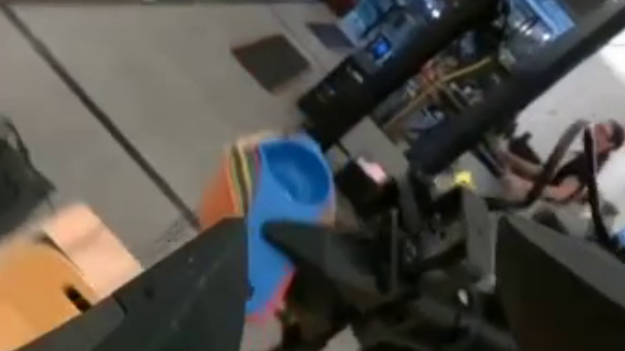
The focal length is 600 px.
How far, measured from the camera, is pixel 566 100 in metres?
4.550

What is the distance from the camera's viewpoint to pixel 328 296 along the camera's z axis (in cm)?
36.2

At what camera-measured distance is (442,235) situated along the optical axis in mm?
339

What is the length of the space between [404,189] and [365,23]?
4941mm

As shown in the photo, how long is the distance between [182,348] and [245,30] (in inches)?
165.88

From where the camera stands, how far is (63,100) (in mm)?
2237

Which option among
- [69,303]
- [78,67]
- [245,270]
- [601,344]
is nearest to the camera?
[601,344]

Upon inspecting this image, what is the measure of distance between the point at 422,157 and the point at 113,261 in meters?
0.403

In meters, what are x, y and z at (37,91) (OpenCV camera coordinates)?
(-0.990, -0.305, 2.156)

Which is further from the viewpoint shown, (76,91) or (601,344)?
(76,91)

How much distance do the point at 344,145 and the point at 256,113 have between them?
2.464 meters

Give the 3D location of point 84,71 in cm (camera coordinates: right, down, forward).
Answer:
(-93.5, -42.9, 244.2)

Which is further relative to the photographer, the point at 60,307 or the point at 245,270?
the point at 60,307

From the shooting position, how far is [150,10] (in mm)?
3282

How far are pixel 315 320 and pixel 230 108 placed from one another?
2897 mm

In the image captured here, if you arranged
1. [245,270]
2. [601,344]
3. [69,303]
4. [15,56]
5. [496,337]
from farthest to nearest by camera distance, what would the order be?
1. [15,56]
2. [69,303]
3. [496,337]
4. [245,270]
5. [601,344]

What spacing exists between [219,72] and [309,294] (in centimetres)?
312.5

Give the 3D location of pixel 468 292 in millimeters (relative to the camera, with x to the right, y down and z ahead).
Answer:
(97, 73, 377)

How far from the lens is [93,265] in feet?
2.190

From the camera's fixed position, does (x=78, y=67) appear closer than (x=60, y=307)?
No

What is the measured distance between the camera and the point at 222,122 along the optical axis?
119.92 inches

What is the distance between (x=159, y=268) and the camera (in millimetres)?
81

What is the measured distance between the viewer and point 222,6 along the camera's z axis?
4.135 metres
